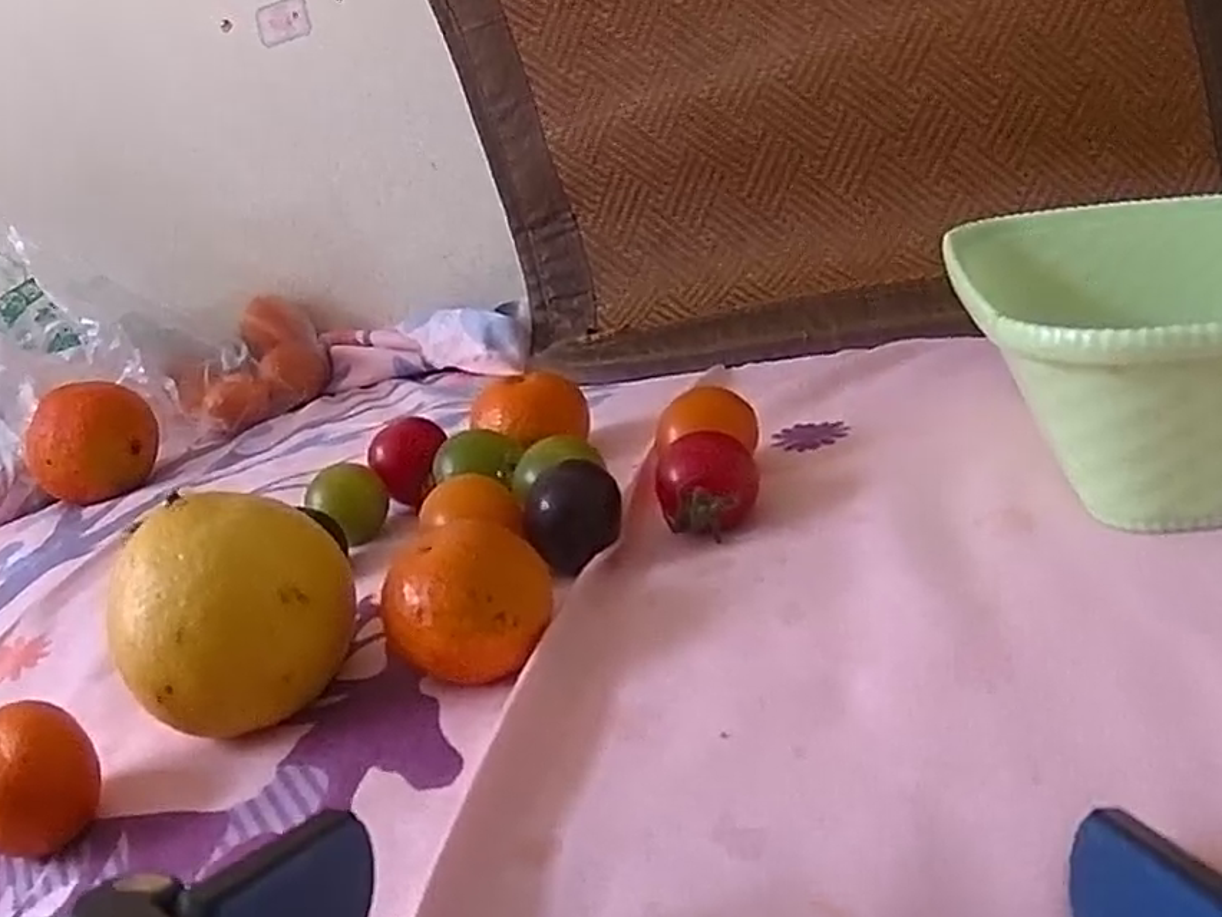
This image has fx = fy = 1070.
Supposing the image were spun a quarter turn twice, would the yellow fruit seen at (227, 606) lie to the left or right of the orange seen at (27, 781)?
Left
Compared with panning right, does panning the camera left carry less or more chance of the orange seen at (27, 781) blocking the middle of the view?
More
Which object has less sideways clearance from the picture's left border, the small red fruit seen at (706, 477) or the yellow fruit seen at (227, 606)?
The yellow fruit
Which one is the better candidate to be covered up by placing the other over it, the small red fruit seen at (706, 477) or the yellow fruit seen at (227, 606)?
The small red fruit
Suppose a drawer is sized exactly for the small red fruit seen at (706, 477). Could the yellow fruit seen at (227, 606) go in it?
No
